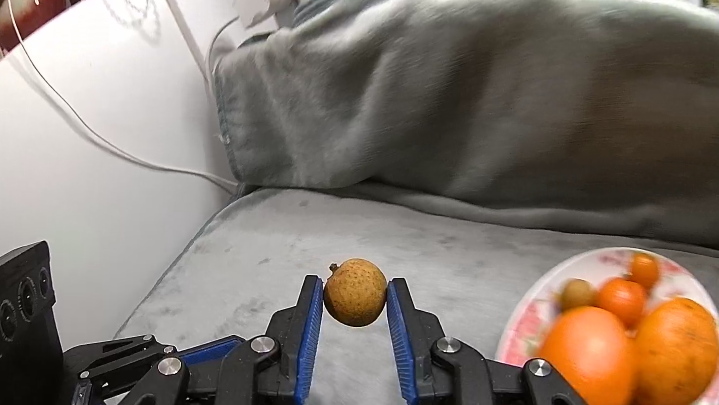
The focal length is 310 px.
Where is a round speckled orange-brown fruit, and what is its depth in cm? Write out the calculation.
Position in the image: (355, 286)
Edge pixels: (351, 325), (358, 258)
Size in the image = √((358 - 351)² + (325 - 258)²) = 67 px
True size ≈ 2.9 cm
Depth = focal length · true size / size in the image = 310 · 2.9 / 67 = 13.4 cm
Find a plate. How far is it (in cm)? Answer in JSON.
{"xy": [530, 322], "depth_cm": 15.9}
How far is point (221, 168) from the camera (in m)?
0.443
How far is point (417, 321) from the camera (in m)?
0.093
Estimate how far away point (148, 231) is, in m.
0.355
